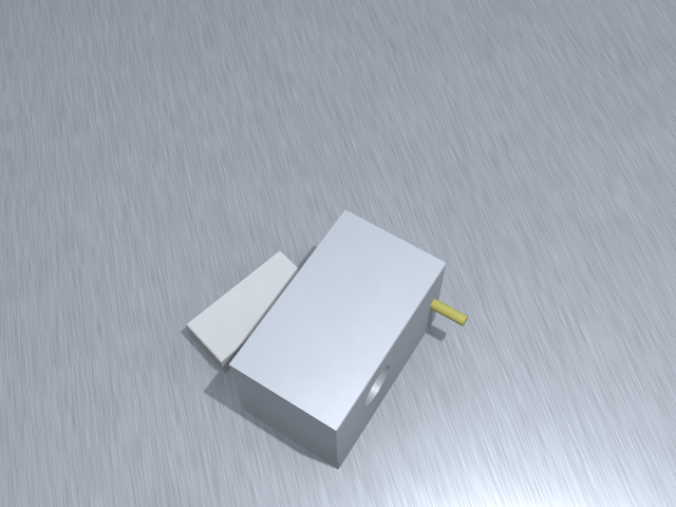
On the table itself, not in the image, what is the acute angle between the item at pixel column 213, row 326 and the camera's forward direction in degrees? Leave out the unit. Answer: 48
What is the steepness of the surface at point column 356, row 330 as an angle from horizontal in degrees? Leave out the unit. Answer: 0
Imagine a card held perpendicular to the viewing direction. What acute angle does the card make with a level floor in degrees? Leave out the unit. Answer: 30
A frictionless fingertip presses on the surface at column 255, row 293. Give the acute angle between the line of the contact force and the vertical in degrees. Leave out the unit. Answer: 0
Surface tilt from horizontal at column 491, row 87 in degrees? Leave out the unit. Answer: 0
